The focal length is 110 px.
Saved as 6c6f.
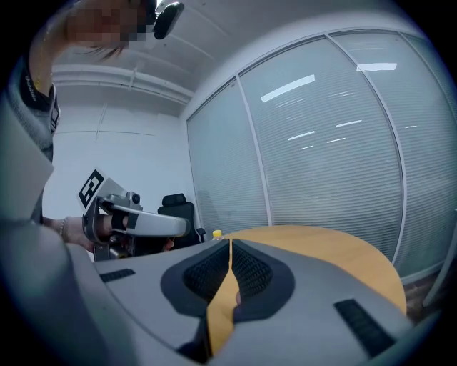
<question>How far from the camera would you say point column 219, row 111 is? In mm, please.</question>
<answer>~1170mm.</answer>
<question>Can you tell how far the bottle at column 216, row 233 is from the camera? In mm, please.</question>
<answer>~479mm.</answer>
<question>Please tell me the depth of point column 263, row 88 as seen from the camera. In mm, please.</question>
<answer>~790mm.</answer>
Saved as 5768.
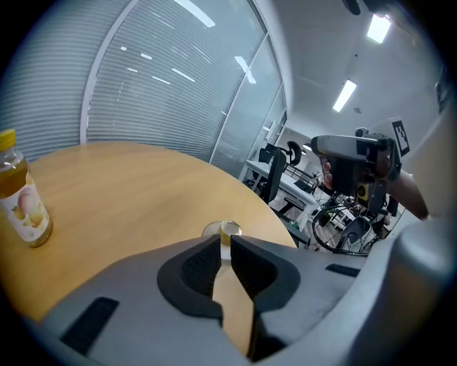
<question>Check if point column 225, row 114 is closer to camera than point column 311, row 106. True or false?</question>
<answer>True.</answer>
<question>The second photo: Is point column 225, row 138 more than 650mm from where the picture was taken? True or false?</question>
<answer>True.</answer>
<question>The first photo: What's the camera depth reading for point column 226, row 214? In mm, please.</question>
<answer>~1224mm.</answer>
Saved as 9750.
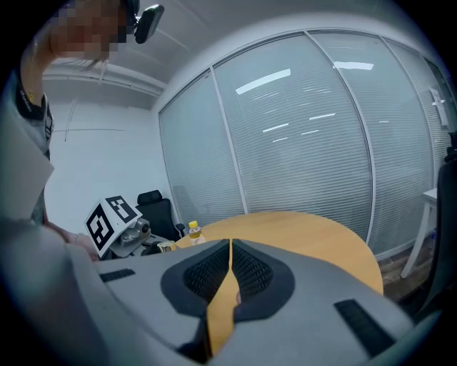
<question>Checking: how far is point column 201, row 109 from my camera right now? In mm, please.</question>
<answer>~1013mm.</answer>
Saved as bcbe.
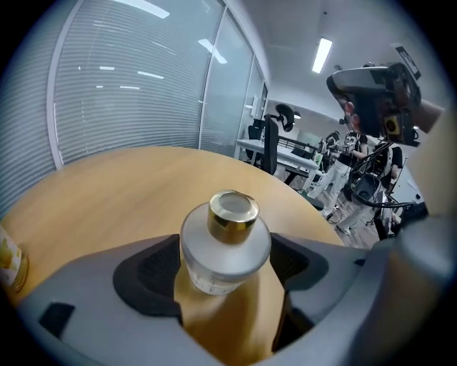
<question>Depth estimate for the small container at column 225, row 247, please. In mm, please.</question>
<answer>~58mm.</answer>
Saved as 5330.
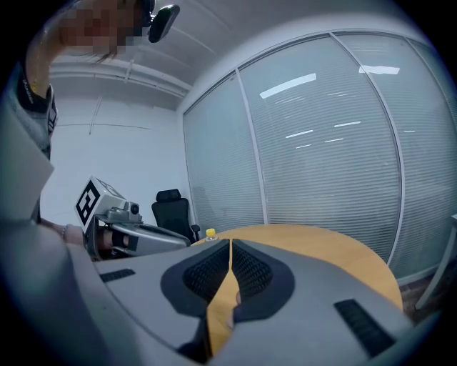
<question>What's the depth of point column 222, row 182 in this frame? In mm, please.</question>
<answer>~1150mm.</answer>
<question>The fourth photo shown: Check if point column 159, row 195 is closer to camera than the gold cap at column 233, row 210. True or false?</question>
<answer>False.</answer>
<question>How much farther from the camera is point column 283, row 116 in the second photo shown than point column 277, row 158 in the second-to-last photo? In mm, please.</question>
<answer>1478mm.</answer>
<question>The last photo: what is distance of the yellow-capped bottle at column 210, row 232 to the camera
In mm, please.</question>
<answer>~453mm.</answer>
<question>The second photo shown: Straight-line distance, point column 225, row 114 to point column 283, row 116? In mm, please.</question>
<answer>~2542mm.</answer>
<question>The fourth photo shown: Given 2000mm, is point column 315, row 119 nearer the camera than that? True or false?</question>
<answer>False.</answer>
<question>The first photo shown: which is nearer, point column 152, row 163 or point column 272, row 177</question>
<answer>Point column 272, row 177.</answer>
